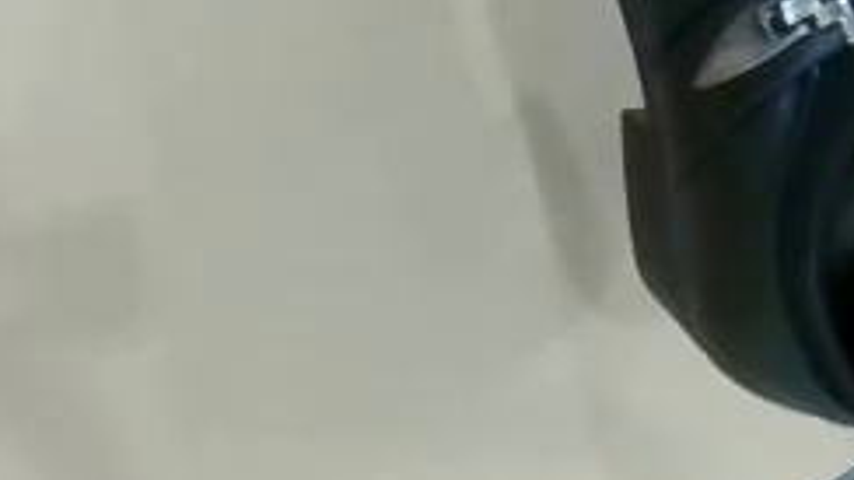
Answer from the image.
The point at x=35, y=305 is 0.000 m above the table.
